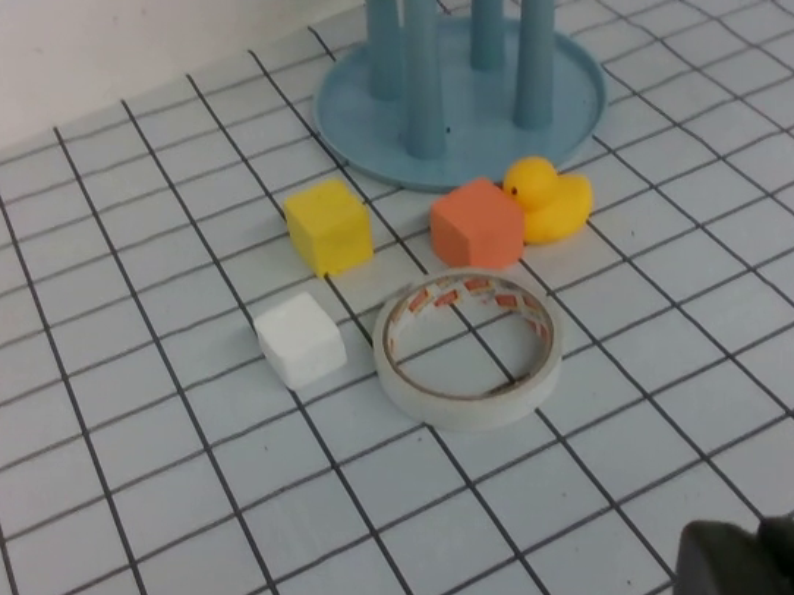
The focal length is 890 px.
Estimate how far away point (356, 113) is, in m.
0.589
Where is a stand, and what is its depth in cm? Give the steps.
Location: (577, 101)
Edge pixels: (317, 95), (604, 95)
Size in the image = 604 - 317 = 287 px
Physical size ≈ 18.9 cm
Distance = focal length × physical size / size in the image = 890 × 18.9 / 287 = 58.6 cm
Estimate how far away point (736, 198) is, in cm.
51.4
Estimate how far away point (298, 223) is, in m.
0.475
